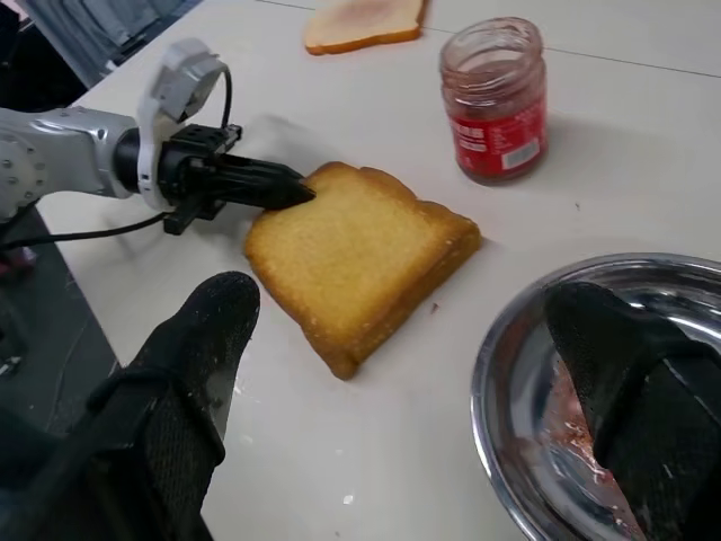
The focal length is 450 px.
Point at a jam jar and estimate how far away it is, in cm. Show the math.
Position in the image: (512, 121)
Endpoints: (446, 107), (545, 94)
Span in the image = √((545 − 446)² + (107 − 94)²) = 100 px
Physical span ≈ 5.5 cm
Distance from the camera = focal length × physical span ÷ span in the image = 450 × 5.5 ÷ 100 = 24.8 cm
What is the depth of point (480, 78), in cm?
23.4
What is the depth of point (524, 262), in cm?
24.9
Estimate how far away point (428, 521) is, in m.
0.195
